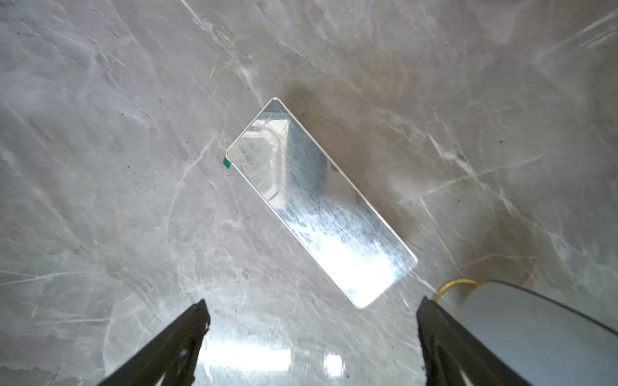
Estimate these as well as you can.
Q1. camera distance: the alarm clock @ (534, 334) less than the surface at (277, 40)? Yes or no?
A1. yes

